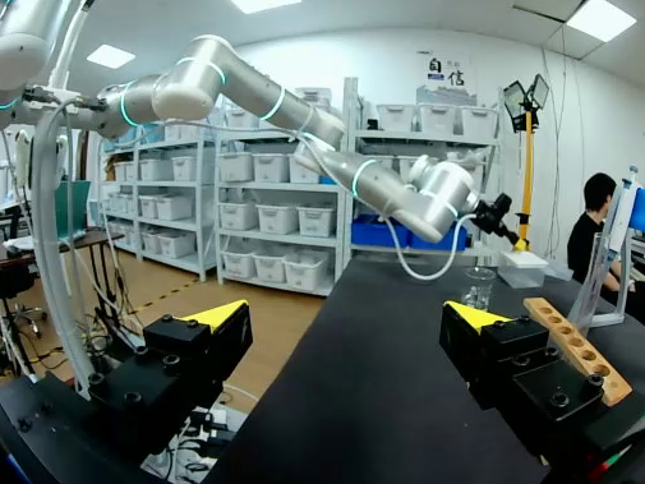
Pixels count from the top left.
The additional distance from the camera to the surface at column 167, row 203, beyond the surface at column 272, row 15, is 1.9ft.
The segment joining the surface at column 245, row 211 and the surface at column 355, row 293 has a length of 6.0ft.
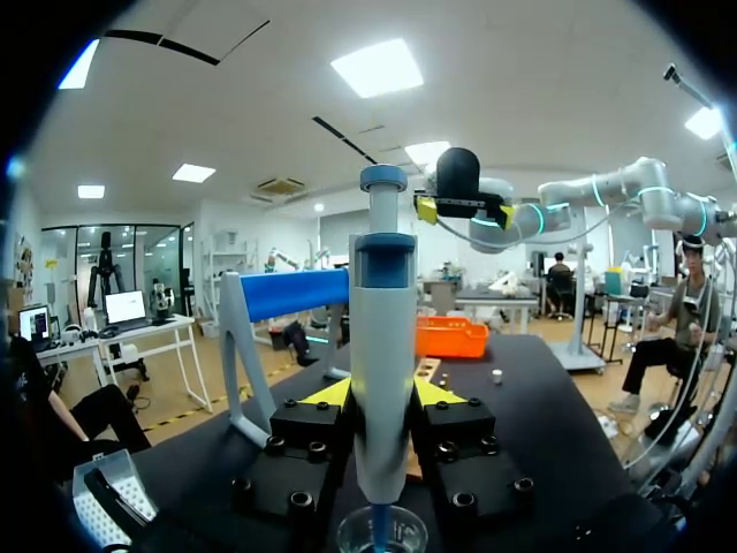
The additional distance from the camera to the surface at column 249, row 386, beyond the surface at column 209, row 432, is 5.3ft.
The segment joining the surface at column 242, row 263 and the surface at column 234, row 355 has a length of 16.4ft.
